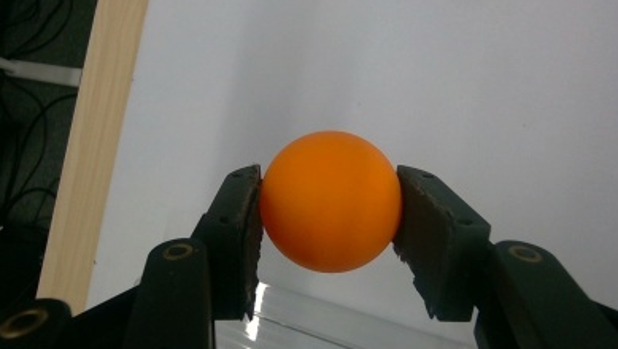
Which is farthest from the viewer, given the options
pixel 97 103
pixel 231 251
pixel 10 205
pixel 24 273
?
pixel 10 205

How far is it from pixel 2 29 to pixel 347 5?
1744 millimetres

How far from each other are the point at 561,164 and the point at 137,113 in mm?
391

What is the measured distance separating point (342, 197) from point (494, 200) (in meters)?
0.234

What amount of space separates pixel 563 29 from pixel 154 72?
368 millimetres

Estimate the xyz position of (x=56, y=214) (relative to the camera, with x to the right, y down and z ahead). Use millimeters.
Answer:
(-316, 51, 419)

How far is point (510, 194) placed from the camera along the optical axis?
26.6 cm

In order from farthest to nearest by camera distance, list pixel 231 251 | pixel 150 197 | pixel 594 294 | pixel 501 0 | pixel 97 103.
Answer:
pixel 97 103, pixel 150 197, pixel 501 0, pixel 594 294, pixel 231 251

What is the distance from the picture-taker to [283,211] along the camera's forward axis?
8.2 cm

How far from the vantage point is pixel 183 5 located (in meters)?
0.355

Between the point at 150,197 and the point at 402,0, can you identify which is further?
the point at 150,197

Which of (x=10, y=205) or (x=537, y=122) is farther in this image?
(x=10, y=205)

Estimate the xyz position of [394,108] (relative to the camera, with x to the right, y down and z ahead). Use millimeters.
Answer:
(72, -55, 292)

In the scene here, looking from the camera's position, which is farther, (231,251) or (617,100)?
(617,100)

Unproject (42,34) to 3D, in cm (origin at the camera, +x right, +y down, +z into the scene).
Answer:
(-105.5, -55.6, 131.6)

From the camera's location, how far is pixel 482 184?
272mm

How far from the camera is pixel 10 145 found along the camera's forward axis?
1.336 m

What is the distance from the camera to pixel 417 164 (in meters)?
0.285

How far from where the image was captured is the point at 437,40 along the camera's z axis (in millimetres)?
285

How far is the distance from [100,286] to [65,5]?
1.402 m

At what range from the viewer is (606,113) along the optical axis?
0.252 m

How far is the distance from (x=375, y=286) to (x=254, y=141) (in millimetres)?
167

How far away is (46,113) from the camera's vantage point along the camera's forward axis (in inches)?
50.66
